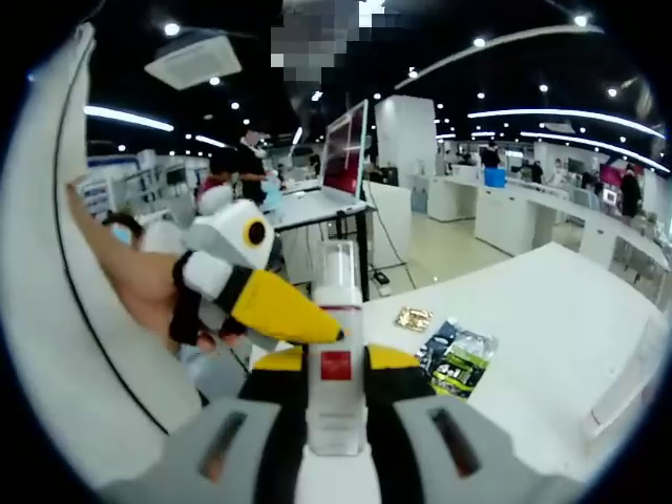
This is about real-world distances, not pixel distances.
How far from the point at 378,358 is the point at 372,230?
188.1cm

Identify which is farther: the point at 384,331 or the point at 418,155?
the point at 418,155

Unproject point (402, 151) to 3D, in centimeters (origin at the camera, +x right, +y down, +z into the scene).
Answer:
(132.0, -198.1, 399.8)

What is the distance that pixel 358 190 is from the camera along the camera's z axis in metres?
0.463

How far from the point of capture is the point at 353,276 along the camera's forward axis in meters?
0.118

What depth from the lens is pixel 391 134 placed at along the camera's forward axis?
4.060 metres

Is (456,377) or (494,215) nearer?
(456,377)

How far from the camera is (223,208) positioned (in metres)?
0.180

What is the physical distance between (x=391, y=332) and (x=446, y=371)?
5.01 inches

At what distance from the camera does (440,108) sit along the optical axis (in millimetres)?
4270

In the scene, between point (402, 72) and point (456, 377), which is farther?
point (402, 72)

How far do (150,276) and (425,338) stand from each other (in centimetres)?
38.5

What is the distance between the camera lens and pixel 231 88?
273.2cm

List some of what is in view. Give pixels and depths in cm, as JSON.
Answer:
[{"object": "white pump bottle", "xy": [337, 357], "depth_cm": 9.5}]

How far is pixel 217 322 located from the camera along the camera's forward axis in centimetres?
13.0

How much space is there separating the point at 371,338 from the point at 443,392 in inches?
6.25

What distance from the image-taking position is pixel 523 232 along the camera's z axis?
1.815m

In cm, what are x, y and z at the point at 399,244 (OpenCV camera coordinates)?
(58.5, -5.2, 201.6)
